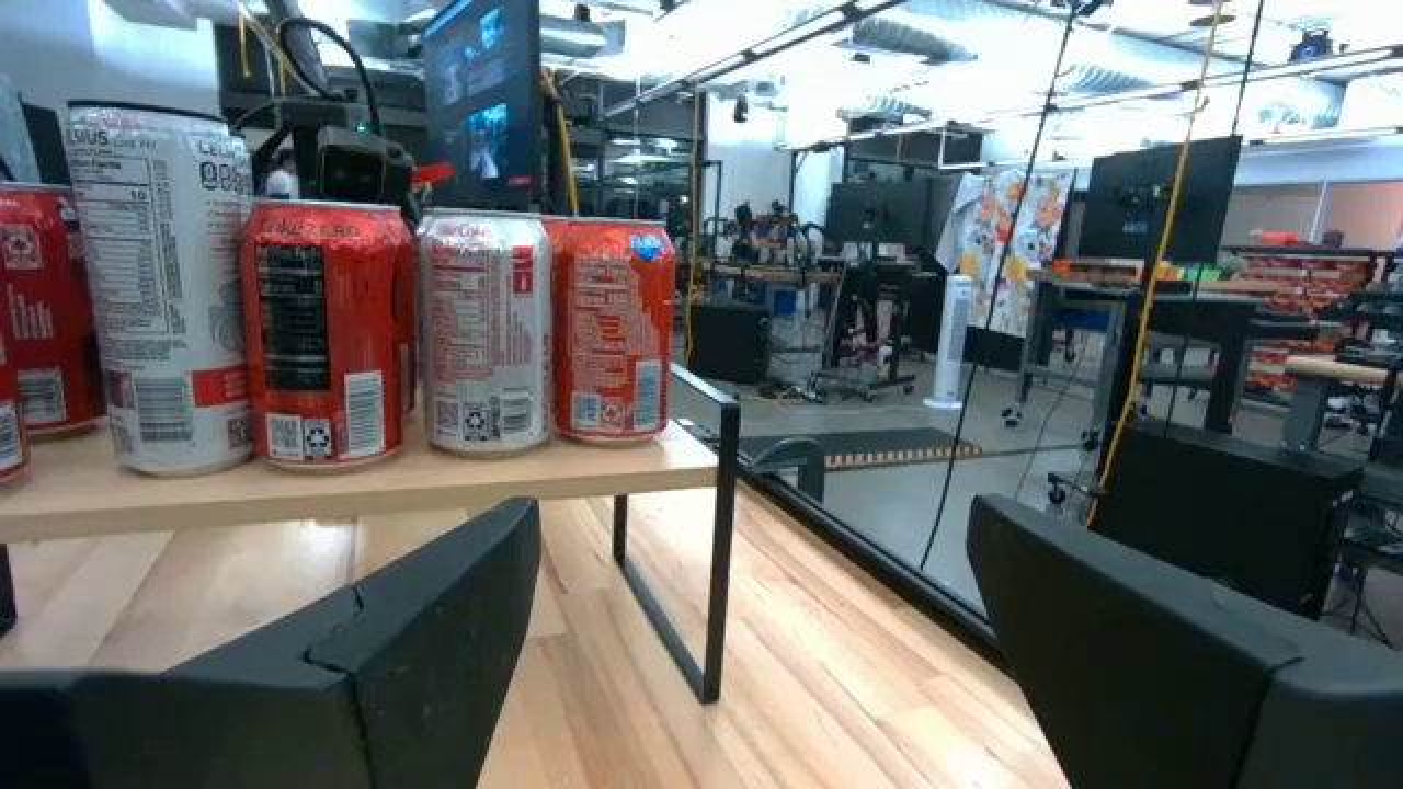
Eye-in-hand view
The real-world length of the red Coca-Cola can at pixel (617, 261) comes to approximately 5 in.
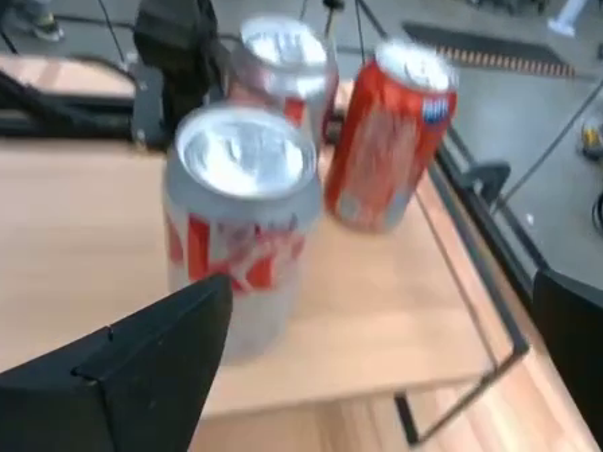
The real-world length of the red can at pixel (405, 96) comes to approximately 5 in.
